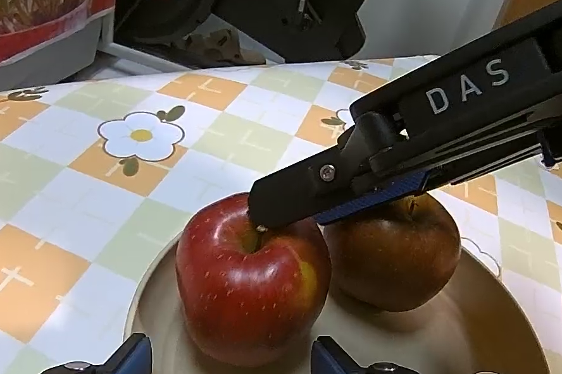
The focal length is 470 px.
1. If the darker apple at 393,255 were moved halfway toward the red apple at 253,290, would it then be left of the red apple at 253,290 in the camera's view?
No
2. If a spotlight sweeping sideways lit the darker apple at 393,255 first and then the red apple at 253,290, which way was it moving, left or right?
Left
